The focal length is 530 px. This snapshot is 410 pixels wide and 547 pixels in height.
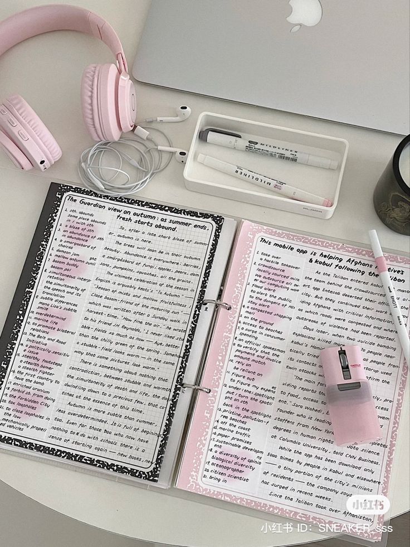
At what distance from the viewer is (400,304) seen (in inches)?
26.0

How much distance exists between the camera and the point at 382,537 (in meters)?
0.60

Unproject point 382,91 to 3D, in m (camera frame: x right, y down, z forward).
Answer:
(0.25, -0.25, 0.73)

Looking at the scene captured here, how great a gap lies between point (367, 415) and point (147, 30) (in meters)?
0.60

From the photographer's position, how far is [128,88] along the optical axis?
685mm

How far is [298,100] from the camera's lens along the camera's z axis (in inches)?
28.8

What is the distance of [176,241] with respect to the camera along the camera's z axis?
2.29ft

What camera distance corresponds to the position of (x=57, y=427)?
2.11 feet

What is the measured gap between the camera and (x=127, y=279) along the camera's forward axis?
0.69 meters

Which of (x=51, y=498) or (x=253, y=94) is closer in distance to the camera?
(x=51, y=498)

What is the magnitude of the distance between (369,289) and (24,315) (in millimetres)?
444

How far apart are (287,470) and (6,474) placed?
334 mm

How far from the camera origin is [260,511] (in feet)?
2.02

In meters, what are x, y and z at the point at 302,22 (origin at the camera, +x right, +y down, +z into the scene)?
(0.14, -0.35, 0.74)

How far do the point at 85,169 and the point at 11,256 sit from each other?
153mm

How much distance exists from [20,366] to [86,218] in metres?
0.21

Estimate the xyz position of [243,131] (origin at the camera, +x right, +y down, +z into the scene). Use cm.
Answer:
(5, -20, 74)

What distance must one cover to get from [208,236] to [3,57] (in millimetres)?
415

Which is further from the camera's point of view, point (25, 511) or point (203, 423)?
point (25, 511)

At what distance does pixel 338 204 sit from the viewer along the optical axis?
0.71 metres
